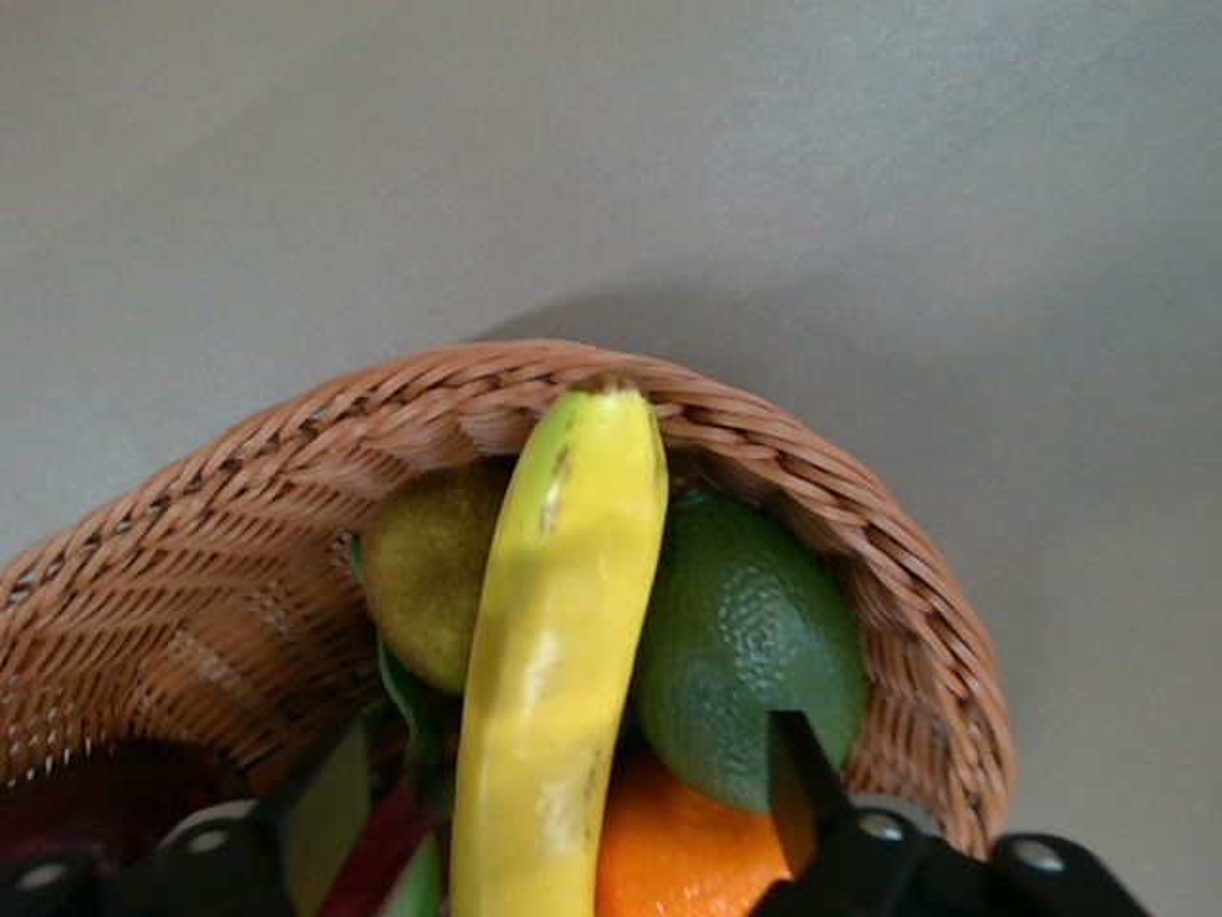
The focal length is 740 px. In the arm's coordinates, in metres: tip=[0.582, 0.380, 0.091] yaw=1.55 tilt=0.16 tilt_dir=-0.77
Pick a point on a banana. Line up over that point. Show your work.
Banana: pixel (558, 633)
Where the gripper would land: (568, 726)
Offset right in the image ≈ 0.000 m
Offset up in the image ≈ 0.024 m
Image right, in the arm's axes = (cos(yaw), sin(yaw)) = (cos(1.55), sin(1.55)) = (0.021, 1.000)
Image up, in the arm's axes = (-sin(yaw), cos(yaw)) = (-1.000, 0.021)
Move = offset right · image right + offset up · image up = 0.000 · (0.021, 1.000) + 0.024 · (-1.000, 0.021) = (-0.024, 0.001) m
Target = tip + move = (0.582, 0.380) + (-0.024, 0.001) = (0.558, 0.381) m
Length of the move = √((-0.024)² + 0.001²) = 0.024 m
Already lined up (within 0.02 m)? 0.024 ≥ 0.02, so no
